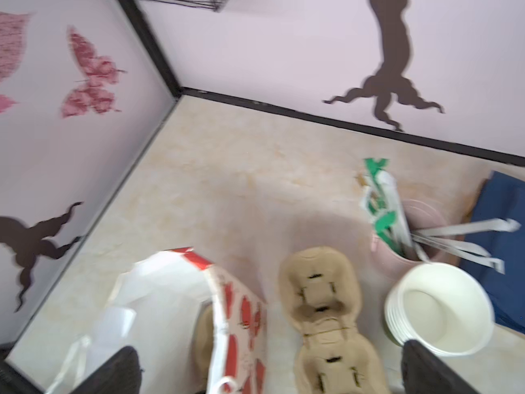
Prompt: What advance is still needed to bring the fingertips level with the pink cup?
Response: 32.2 centimeters

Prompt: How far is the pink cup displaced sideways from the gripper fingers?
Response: Right by 24.5 centimeters

